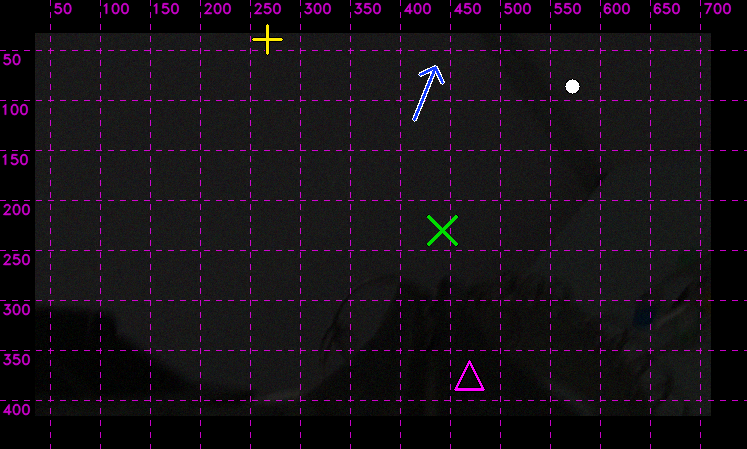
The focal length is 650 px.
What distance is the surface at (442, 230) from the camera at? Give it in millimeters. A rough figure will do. The distance between the lens and the surface at (442, 230) is 847 millimetres.
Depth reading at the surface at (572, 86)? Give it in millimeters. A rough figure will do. Along the camera's viewing axis, the surface at (572, 86) is 851 millimetres out.
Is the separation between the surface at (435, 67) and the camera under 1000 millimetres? Yes
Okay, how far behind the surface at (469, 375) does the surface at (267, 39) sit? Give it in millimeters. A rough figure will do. Along the optical axis, the surface at (267, 39) is offset behind the surface at (469, 375) by 673 millimetres.
